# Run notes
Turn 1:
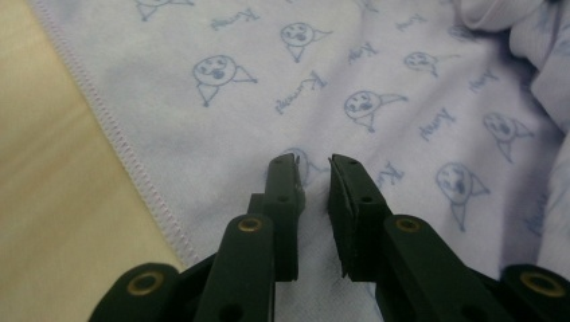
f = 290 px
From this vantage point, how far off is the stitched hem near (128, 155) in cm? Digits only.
10

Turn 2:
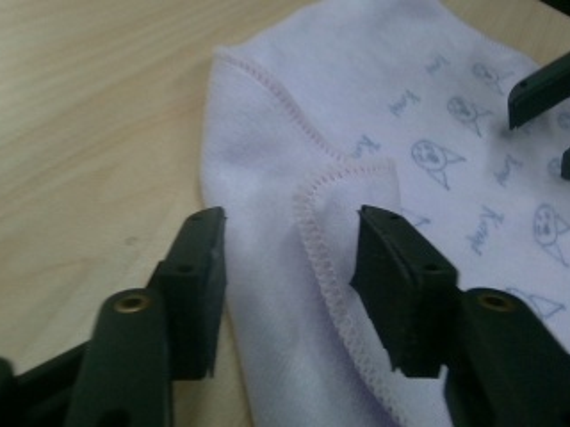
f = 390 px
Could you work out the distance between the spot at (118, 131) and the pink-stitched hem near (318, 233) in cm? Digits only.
9

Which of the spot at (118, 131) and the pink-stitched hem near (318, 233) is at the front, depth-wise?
pink-stitched hem near (318, 233)

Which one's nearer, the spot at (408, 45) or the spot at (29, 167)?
spot at (29, 167)

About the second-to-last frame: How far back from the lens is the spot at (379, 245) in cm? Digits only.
8

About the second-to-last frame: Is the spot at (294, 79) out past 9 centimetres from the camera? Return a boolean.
true

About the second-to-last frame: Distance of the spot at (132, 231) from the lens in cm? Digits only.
11

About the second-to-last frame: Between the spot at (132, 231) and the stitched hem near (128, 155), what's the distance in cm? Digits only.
3

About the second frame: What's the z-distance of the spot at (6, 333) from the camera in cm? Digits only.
10

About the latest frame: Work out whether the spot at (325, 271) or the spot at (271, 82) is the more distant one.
spot at (271, 82)

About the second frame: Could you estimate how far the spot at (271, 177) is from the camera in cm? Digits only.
15

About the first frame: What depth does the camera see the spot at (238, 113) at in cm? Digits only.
14

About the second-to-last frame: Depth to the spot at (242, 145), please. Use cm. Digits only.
12

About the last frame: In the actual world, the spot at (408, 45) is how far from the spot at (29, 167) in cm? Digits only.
22

